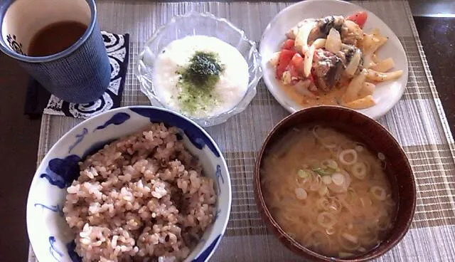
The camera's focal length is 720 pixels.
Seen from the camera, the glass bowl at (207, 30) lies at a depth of 61.4 centimeters.
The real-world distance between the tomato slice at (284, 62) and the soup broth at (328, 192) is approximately 12.4 centimeters.
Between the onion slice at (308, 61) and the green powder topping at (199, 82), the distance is 9.1 centimeters.
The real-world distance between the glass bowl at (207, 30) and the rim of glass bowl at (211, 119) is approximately 9.4 centimeters.
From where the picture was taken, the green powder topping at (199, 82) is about 58.6 centimeters away.
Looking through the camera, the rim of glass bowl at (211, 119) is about 55.9 centimeters away.
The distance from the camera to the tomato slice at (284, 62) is 59.3 centimeters.
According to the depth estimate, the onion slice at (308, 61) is 58.3 centimeters from the camera.
